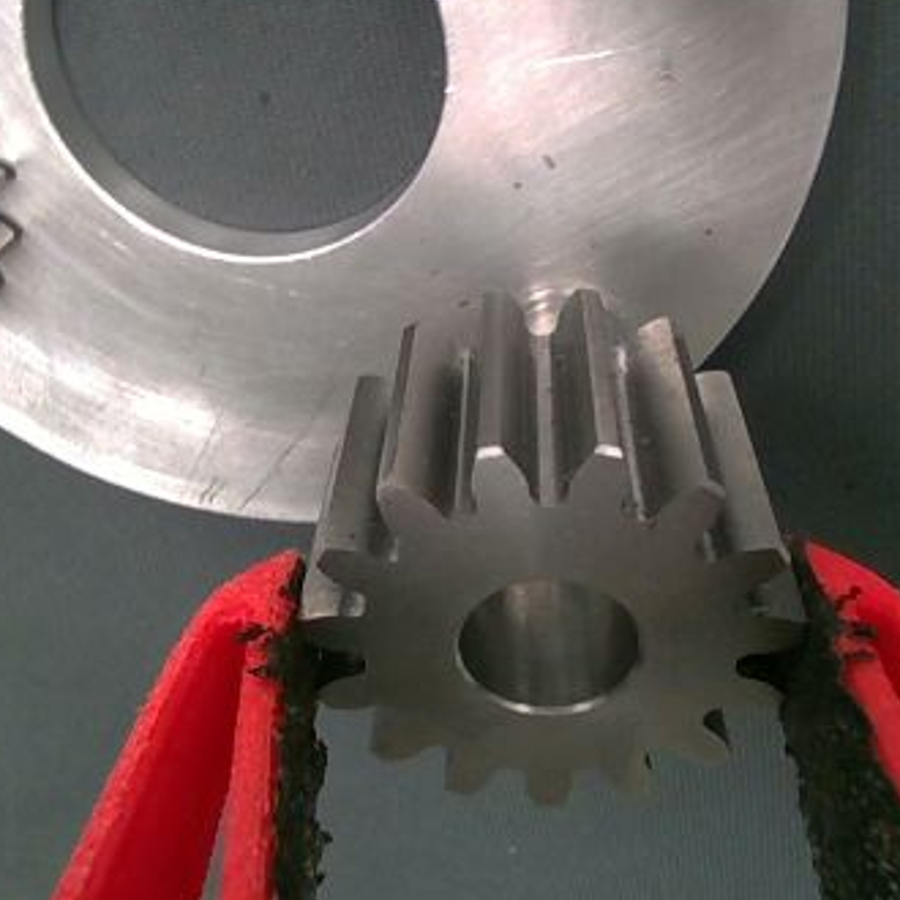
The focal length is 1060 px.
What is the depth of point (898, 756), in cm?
7.1
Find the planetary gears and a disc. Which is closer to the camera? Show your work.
Planetary gears: at (535, 557), depth ≈ 8.3 cm
Disc: at (661, 12), depth ≈ 11.3 cm
Depths: 8.3 < 11.3
Closer: planetary gears
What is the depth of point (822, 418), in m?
0.143
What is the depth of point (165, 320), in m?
0.140
